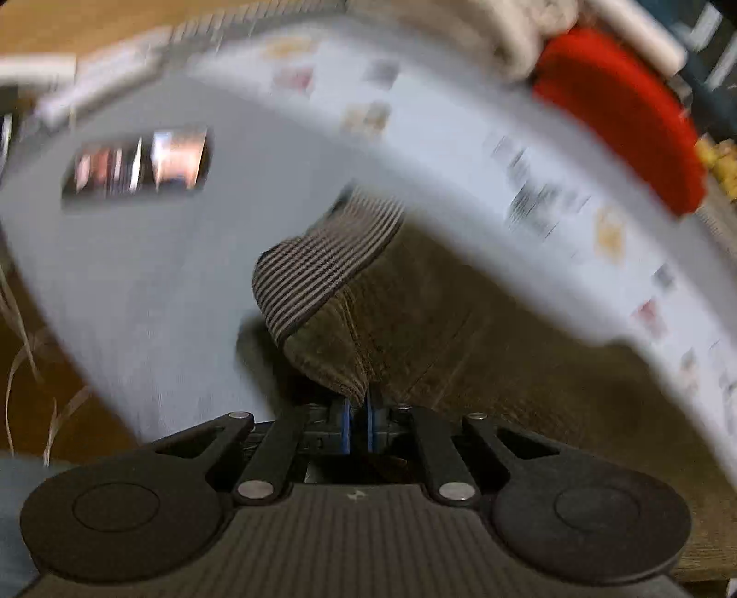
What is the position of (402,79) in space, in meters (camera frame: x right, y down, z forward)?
(0.071, -0.370, 0.468)

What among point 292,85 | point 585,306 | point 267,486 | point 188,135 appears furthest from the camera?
point 292,85

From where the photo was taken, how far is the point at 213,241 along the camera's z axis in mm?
251

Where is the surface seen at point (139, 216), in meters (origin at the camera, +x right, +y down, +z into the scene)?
(-0.189, -0.078, 0.245)

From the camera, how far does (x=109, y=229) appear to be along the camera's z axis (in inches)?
9.15

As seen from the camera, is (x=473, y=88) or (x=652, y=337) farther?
(x=473, y=88)

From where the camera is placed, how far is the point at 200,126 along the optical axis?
12.29 inches

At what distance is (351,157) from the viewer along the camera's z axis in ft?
1.10

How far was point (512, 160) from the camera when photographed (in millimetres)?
426

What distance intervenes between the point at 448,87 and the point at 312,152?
0.36 m

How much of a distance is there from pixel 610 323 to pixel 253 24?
78.9cm

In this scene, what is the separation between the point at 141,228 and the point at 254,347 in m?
0.15

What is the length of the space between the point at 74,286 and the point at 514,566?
0.30 meters

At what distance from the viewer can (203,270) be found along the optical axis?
0.24m

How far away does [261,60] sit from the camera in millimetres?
409

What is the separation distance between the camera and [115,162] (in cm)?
25.7

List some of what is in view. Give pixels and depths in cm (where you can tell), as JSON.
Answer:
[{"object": "brown pants", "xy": [484, 331]}, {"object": "grey bed", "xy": [151, 276], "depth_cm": 22.4}]

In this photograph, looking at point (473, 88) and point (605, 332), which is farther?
point (473, 88)
